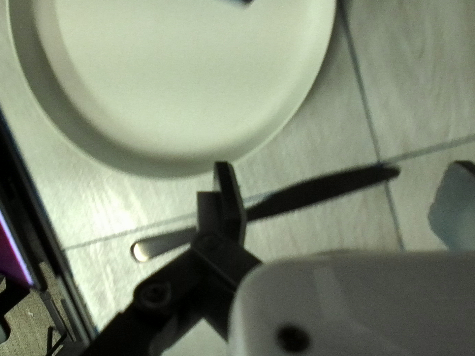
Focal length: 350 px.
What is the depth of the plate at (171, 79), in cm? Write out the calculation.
Physical size ~ 22.7 cm
Edges: (31, 88), (309, 88)
Apparent size = 309 - 31 = 278 px
Distance from the camera = focal length * physical size / apparent size = 350 * 22.7 / 278 = 28.6 cm
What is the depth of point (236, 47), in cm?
27.5
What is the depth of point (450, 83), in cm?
24.9
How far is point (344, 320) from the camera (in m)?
0.07
